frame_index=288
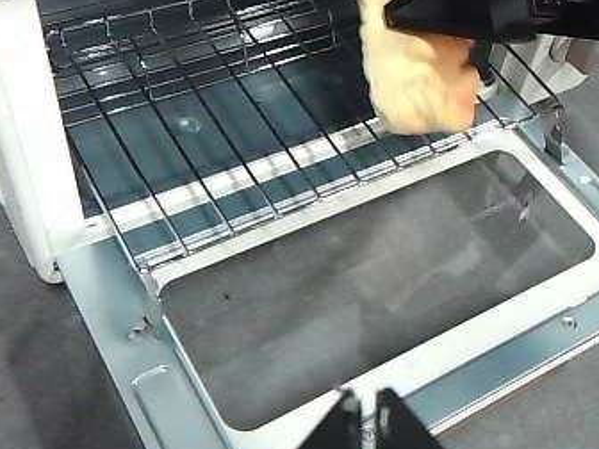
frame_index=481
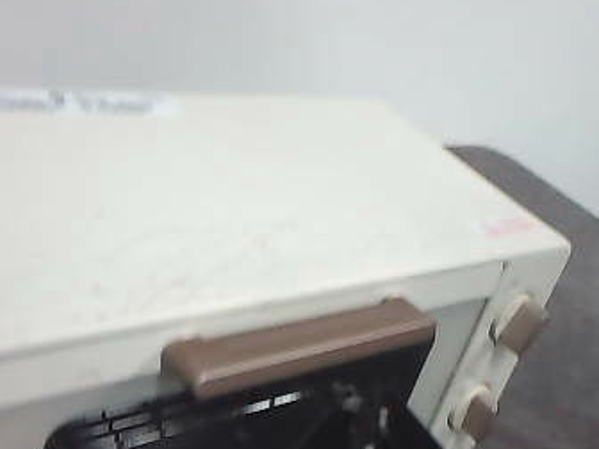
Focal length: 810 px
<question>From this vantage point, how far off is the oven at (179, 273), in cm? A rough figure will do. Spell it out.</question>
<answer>thirty-five centimetres</answer>
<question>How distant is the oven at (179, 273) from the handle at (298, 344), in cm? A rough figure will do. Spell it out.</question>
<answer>six centimetres</answer>
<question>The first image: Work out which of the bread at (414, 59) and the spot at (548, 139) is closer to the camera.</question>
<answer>the bread at (414, 59)</answer>
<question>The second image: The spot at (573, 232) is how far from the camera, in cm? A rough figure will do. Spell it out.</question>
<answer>one hundred four centimetres</answer>
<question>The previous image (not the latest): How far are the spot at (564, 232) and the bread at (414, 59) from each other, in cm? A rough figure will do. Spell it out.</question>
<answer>sixteen centimetres</answer>
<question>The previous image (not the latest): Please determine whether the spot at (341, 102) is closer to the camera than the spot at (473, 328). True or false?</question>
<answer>false</answer>
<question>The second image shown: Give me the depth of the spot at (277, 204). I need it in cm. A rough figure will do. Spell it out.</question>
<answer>forty-three centimetres</answer>
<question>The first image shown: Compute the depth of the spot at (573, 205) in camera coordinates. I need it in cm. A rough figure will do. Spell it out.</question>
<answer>forty-five centimetres</answer>
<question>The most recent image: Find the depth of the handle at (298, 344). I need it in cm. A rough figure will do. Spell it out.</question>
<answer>thirty-five centimetres</answer>
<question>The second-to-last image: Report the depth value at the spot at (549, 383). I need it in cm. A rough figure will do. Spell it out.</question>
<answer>forty-two centimetres</answer>
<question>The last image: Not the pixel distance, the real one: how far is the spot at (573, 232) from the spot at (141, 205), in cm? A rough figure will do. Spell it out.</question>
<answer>seventy-eight centimetres</answer>
